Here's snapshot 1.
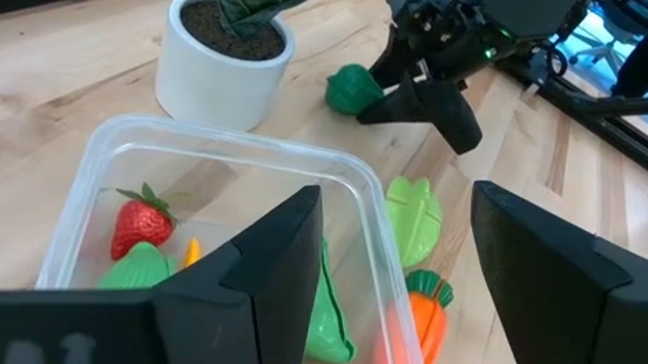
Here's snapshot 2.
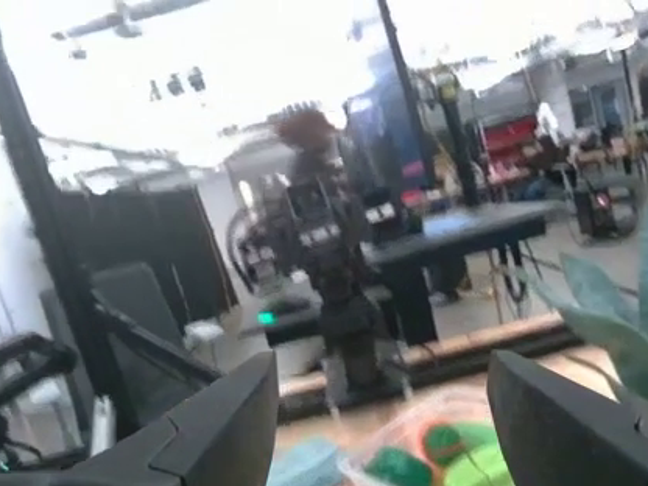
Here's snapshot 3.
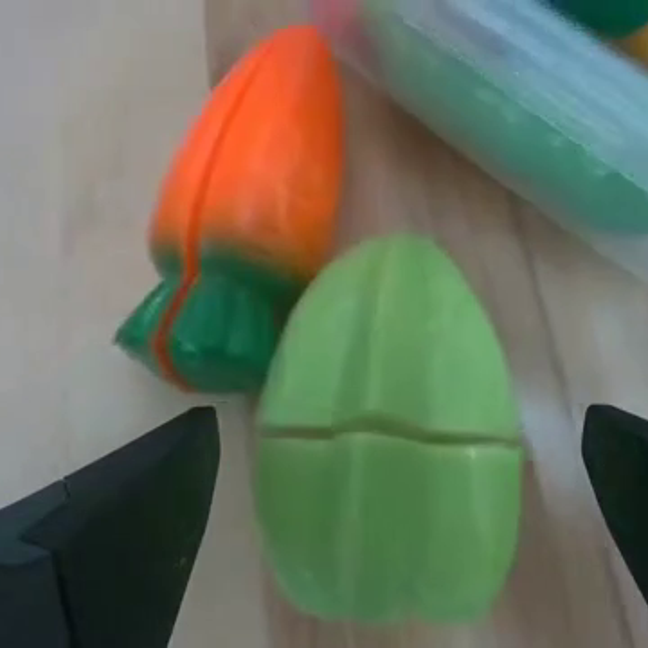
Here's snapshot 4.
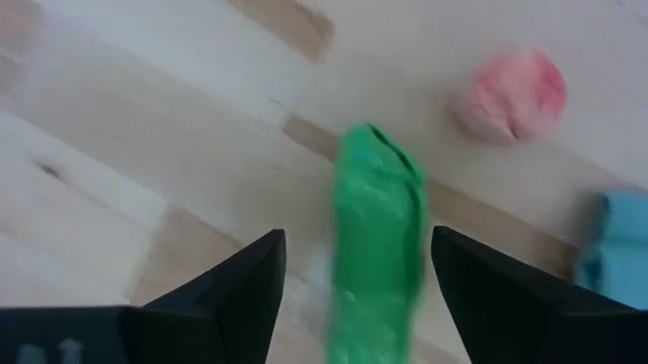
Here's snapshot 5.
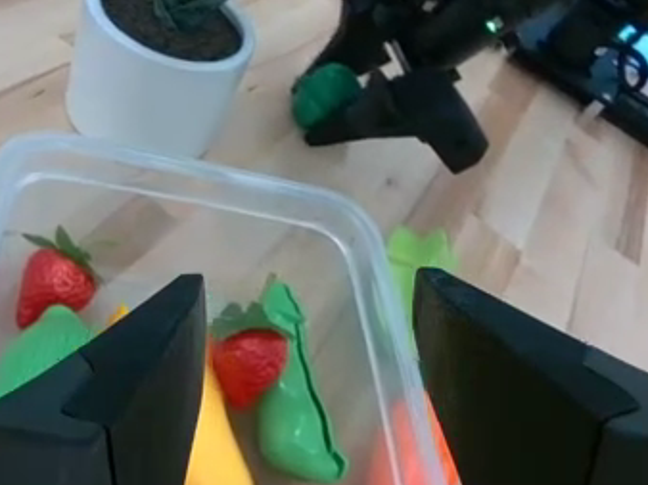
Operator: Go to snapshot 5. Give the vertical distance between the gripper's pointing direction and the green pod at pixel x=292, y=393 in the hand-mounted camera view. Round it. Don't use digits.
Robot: down: eleven centimetres
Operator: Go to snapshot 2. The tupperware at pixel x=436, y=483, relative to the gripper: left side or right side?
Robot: right
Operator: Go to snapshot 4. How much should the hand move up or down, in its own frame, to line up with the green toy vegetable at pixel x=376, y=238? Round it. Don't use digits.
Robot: up: one centimetre
